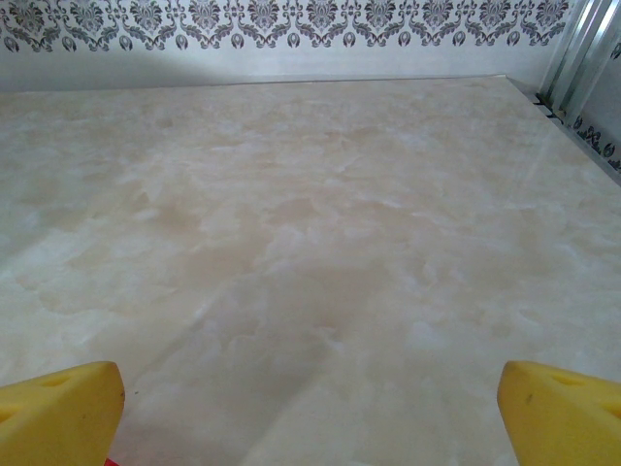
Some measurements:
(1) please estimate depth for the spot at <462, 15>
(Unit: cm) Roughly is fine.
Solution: Roughly 39 cm
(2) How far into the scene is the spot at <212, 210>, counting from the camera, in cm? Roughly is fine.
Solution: Roughly 27 cm
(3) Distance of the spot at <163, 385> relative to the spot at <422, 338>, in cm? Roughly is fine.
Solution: Roughly 13 cm
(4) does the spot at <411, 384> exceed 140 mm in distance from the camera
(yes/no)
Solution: Yes
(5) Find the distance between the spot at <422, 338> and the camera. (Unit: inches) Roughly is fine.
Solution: Roughly 8 in
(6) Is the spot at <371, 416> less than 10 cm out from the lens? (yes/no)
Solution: No
